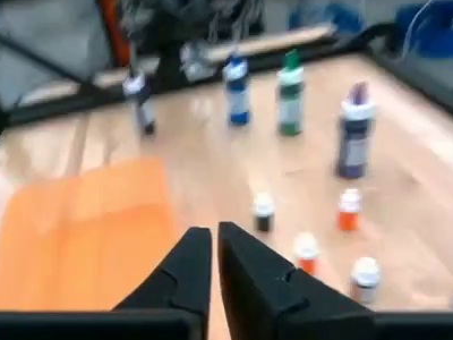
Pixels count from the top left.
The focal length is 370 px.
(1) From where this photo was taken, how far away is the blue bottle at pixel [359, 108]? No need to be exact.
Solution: Close to 39 centimeters.
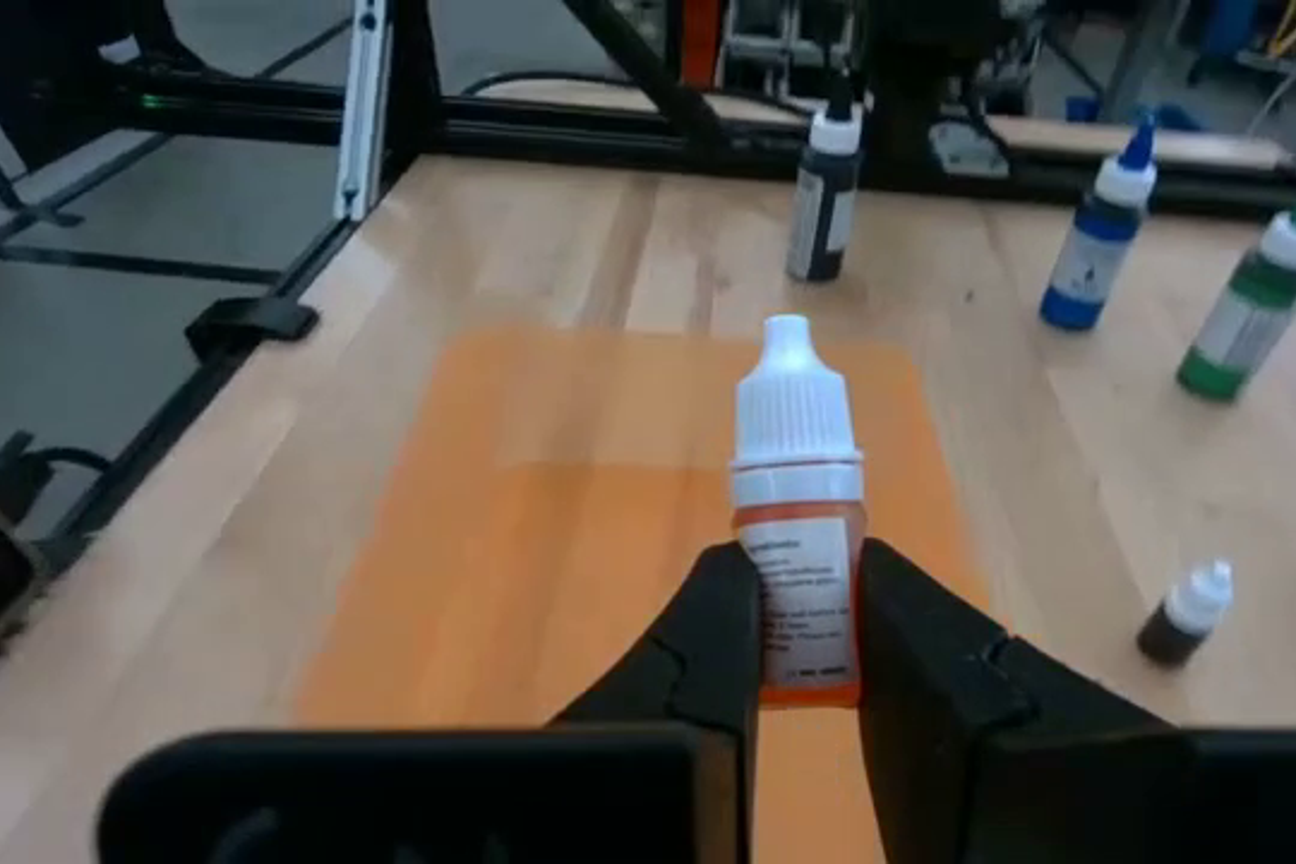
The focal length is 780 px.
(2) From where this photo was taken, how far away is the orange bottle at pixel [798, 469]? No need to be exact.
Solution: Close to 10 centimeters.
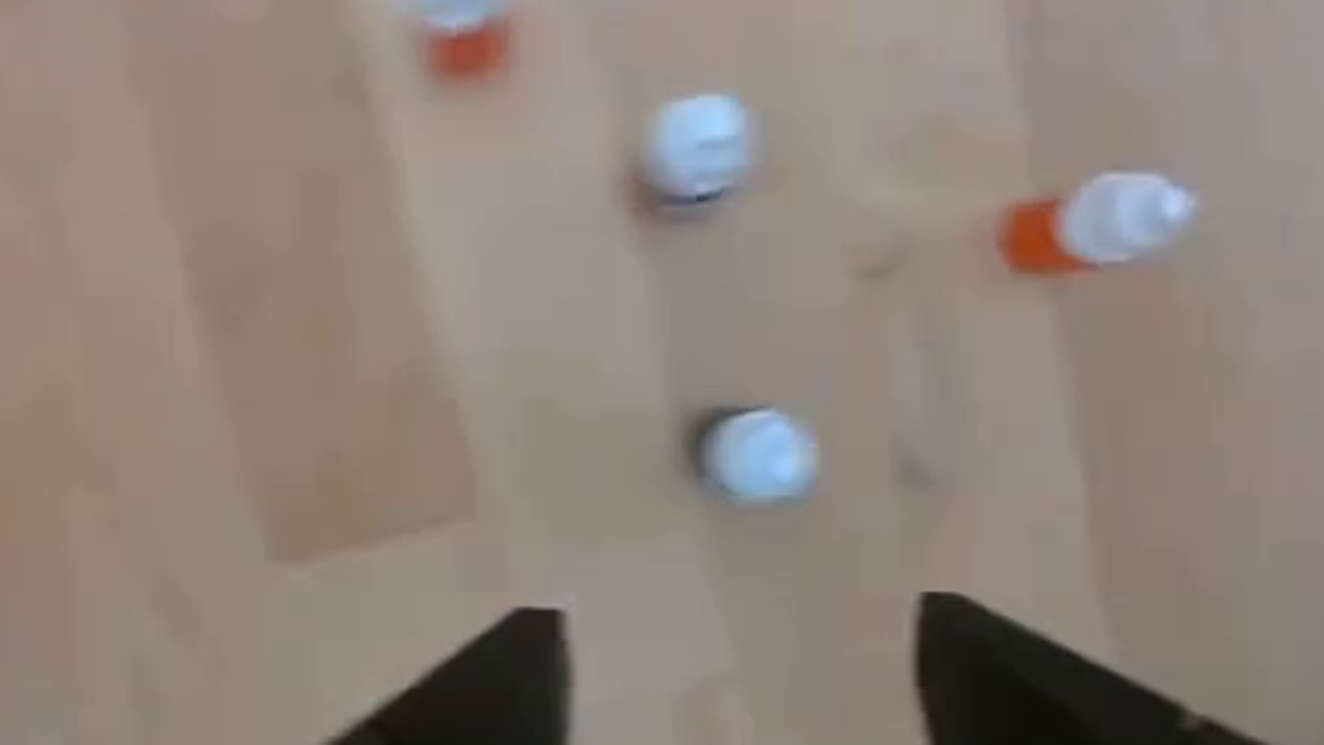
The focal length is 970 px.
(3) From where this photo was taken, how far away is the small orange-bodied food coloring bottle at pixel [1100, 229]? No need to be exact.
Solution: Close to 19 centimeters.
